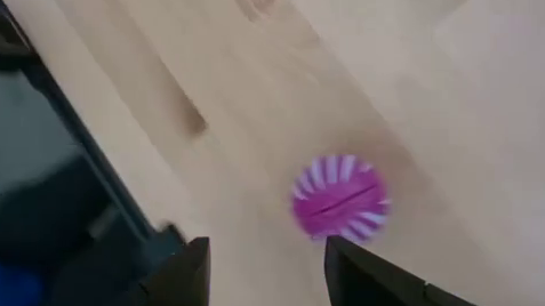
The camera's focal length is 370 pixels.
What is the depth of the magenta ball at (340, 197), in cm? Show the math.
True span ≈ 5.3 cm
Opposite edges: (291, 193), (388, 201)
Apparent span = √((388 - 291)² + (201 - 193)²) = 97 px
Distance from the camera = focal length · true span / apparent span = 370 · 5.3 / 97 = 20.2 cm
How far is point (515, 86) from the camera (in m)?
0.193
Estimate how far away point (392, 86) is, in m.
0.217
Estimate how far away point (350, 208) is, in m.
0.200
